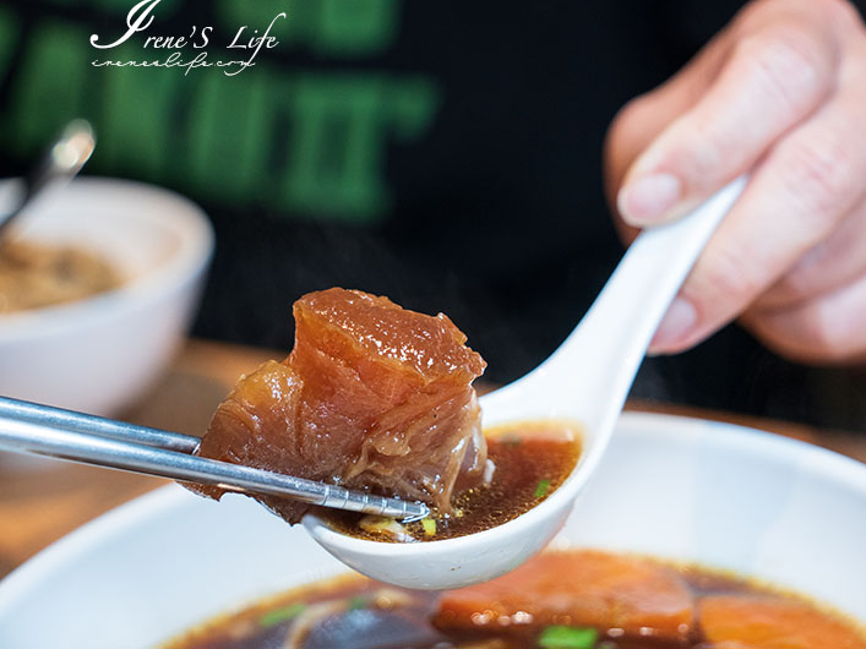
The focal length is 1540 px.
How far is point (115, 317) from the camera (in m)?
0.40
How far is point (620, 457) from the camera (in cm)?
33.5
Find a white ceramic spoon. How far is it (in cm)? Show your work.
Location: (557, 394)
Edges: (410, 585), (741, 178)
Span in the image = sqrt((741 - 410)**2 + (585 - 178)**2) = 525 px
Physical span ~ 11.0 cm
Depth = focal length * physical span / span in the image = 1540 * 11.0 / 525 = 32.3 cm
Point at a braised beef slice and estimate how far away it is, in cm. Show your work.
Location: (359, 405)
Edges: (214, 415), (474, 396)
Span in the image = sqrt((474 - 214)**2 + (415 - 396)**2) = 261 px
Physical span ~ 4.6 cm
Depth = focal length * physical span / span in the image = 1540 * 4.6 / 261 = 27.1 cm
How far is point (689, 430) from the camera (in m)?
0.33
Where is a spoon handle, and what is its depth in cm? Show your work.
Location: (640, 299)
Edges: (573, 390), (740, 176)
Span in the image = sqrt((740 - 573)**2 + (390 - 176)**2) = 271 px
Physical span ~ 5.8 cm
Depth = focal length * physical span / span in the image = 1540 * 5.8 / 271 = 33.0 cm
